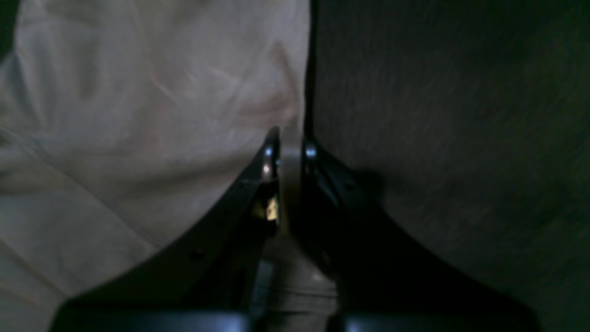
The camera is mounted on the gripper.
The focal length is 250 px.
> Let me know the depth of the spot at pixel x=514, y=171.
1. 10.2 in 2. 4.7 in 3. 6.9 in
2
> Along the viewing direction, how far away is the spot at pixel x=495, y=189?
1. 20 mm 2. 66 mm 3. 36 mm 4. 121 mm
4
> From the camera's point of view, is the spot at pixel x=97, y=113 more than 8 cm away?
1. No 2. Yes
2
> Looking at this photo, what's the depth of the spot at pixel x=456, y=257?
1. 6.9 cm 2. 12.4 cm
2
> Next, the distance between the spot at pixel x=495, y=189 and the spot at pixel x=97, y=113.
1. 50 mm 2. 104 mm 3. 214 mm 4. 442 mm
3
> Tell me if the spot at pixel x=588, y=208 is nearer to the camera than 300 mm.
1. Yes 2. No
1
